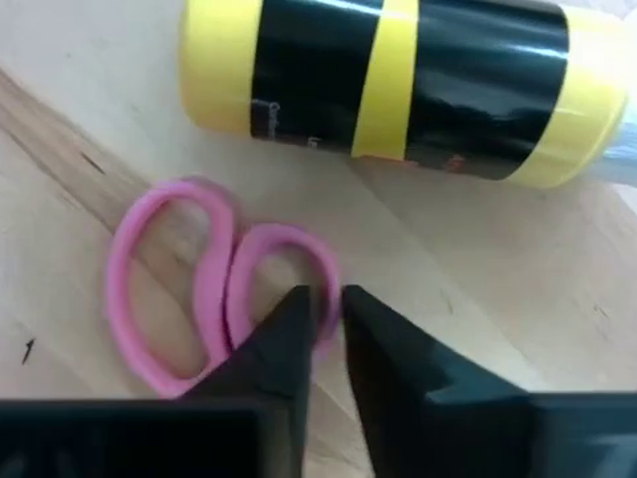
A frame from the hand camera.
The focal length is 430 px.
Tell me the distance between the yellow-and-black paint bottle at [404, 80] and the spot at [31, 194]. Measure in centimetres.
approx. 8.7 centimetres
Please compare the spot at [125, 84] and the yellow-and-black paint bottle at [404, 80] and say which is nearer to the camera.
the yellow-and-black paint bottle at [404, 80]
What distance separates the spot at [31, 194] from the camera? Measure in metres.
approx. 0.097 metres
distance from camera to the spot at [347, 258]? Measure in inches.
approx. 4.1 inches
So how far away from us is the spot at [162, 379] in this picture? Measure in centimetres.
approx. 10.3 centimetres
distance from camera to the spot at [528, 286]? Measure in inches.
approx. 4.3 inches
